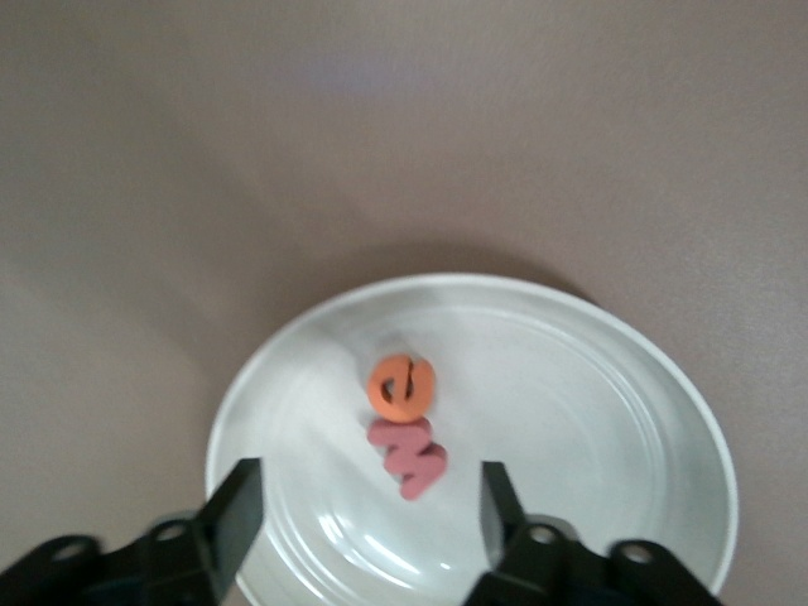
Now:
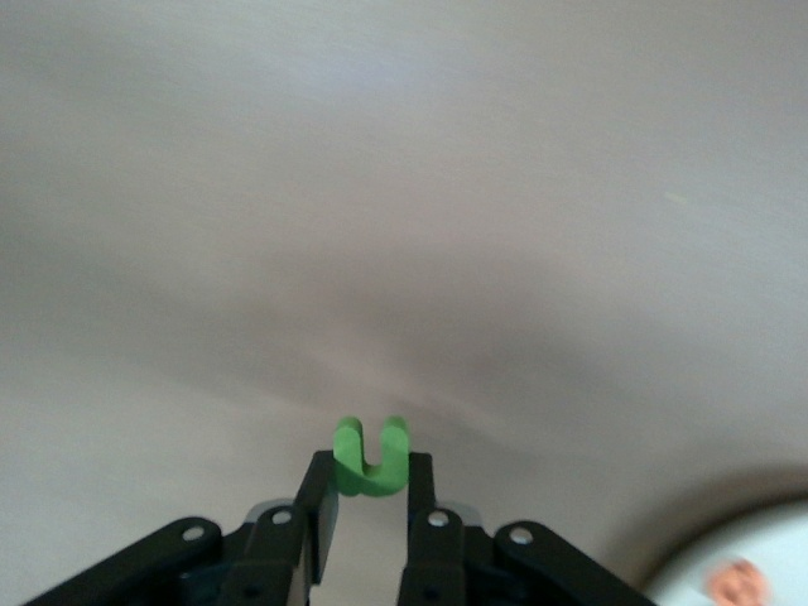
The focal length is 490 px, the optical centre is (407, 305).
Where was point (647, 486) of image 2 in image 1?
[324, 207]
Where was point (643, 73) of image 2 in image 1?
out of view
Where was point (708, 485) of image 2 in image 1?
[400, 234]
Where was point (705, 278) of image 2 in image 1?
out of view
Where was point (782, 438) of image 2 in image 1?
[502, 198]
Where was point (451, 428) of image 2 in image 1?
[104, 28]
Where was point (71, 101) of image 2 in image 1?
out of view
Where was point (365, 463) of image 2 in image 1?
moved
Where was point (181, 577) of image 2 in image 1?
on the gripper
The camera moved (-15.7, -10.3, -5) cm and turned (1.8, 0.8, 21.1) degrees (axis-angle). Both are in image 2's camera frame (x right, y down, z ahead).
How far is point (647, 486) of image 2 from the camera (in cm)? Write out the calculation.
Same point in image 1: (324, 207)
Lens distortion: small
Corrected for the turn = (324, 207) rotated by (-1.8, -0.8, -21.1) degrees = (291, 260)
Shift in x = 291 − 647 = -356 px
Pixels from centre = 291 − 407 = -116 px
Depth = (focal length × move right − pixels from centre × move ahead) / shift = (490 × (-15.7) − (-116) × (-5)) / (-356) = (-7693 − 580) / (-356) = -8273 / (-356) = 23.2 cm
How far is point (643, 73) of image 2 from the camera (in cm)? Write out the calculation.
Same point in image 1: out of view, so can't triangulate
Estimated depth ≈ 18.1 cm
